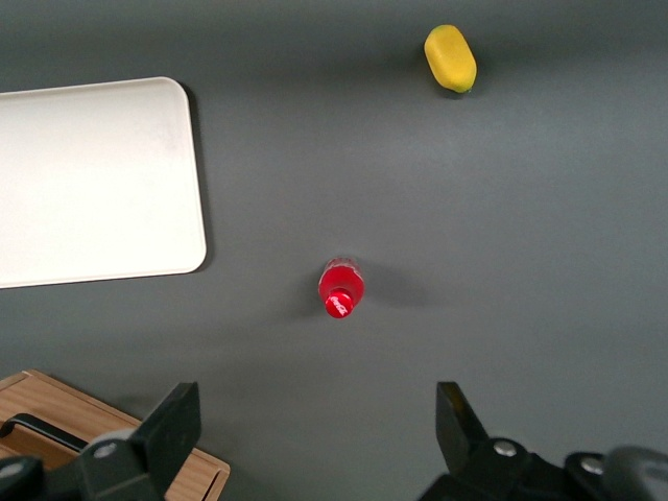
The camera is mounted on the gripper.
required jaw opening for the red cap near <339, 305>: 3 centimeters
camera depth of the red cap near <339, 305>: 40 centimeters
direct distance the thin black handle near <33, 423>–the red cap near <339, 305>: 42 centimeters
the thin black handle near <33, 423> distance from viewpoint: 49 centimeters
